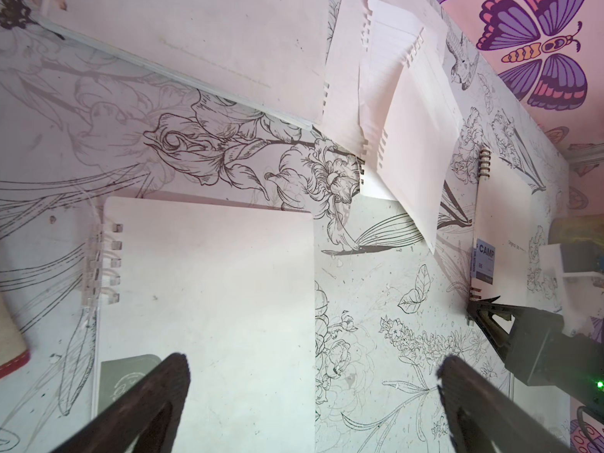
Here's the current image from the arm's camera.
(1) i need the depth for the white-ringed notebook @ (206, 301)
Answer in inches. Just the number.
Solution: 7.3
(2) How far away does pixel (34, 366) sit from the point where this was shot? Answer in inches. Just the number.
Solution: 5.7
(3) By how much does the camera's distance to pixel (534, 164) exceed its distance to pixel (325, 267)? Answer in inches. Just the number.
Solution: 10.8
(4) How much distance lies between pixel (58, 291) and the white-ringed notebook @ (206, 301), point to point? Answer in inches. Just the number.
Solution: 3.0
